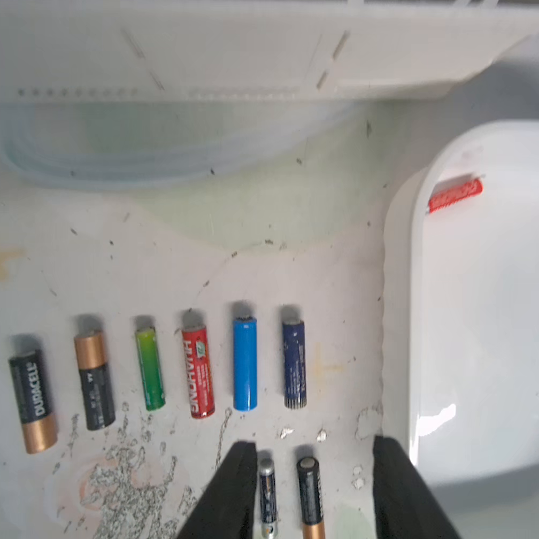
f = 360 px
the dark battery at (92, 361) depth (from camera)	0.19 metres
sideways alignment to the red battery at (195, 332)	0.07 metres left
the red battery at (195, 332) distance from lens	0.20 metres
axial distance tip to the blue battery at (245, 326)	0.10 metres
the dark battery at (92, 361) lateral displacement	0.12 metres left
side offset the blue battery at (245, 326)	0.04 metres left
